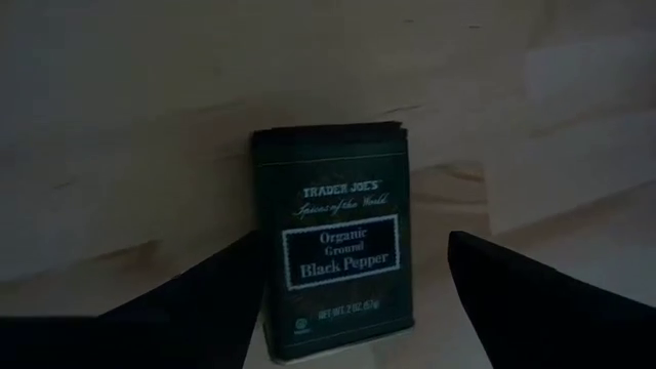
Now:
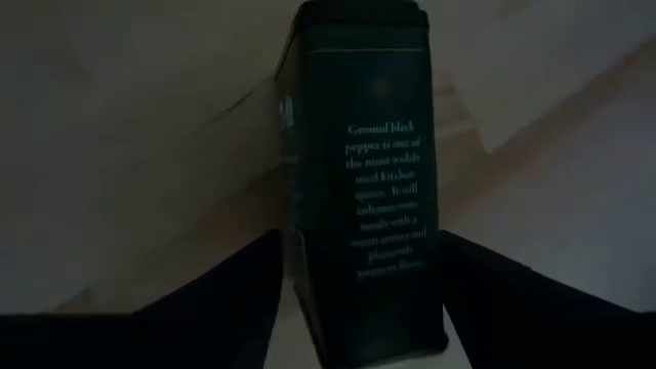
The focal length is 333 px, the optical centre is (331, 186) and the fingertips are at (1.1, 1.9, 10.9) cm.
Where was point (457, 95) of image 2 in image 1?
[485, 182]
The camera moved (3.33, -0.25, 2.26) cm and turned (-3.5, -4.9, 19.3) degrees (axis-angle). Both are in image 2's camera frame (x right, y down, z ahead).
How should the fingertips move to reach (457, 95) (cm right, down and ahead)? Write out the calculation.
Match in image 1: (485, 182)
Lens distortion: small
Corrected for the turn = (485, 182) rotated by (3.5, 4.9, -19.3) degrees = (508, 103)
Parallax in x = 508 - 457 = 51 px
Pixels from centre = 508 - 331 = 177 px
Depth = (focal length × move right - pixels from centre × move ahead) / parallax = (333 × 3.33 - 177 × 2.26) / 51 = (1108.89 - 400.02) / 51 = 708.87 / 51 = 13.9 cm
Right of the camera = (x - centre x) × depth / focal length = (457 - 331) × 13.9 / 333 = 5.3 cm
Down from the camera = (y - centre y) × depth / focal length = (95 - 186) × 13.9 / 333 = -3.8 cm
Offset = (right, down, depth) - fingertips = (5.3, -3.8, 13.9) - (1.1, 1.9, 10.9) = (4.2, -5.7, 3.0) cm
Between the fingers? no
